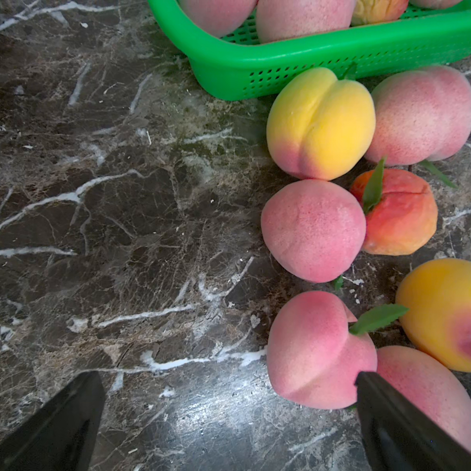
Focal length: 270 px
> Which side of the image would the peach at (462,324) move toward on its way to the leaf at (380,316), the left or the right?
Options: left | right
left
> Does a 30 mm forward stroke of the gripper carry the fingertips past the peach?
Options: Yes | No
No
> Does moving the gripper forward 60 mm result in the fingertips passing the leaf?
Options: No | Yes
No
